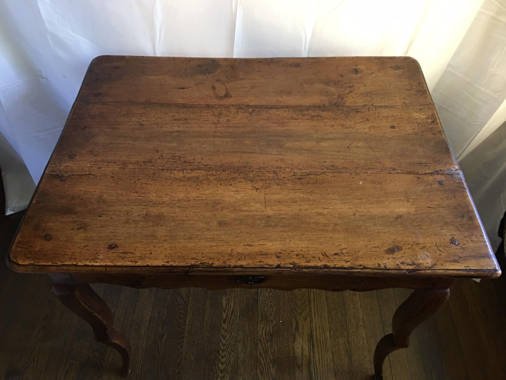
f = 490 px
The curved table leg at <95, 317> is at a depth of 106 cm.
The Euclidean distance from the spot at pixel <179, 125> to the dark metal hardware at <249, 279> measures 37 cm.
In this image, the depth of the dark metal hardware is roughly 97 cm.
Looking through the camera, the table apron is about 98 cm away.
The spot at pixel <376, 250> sits 88 cm from the camera.
distance from the curved table leg at <95, 317> to the table apron at <256, 280> is roughly 37 cm
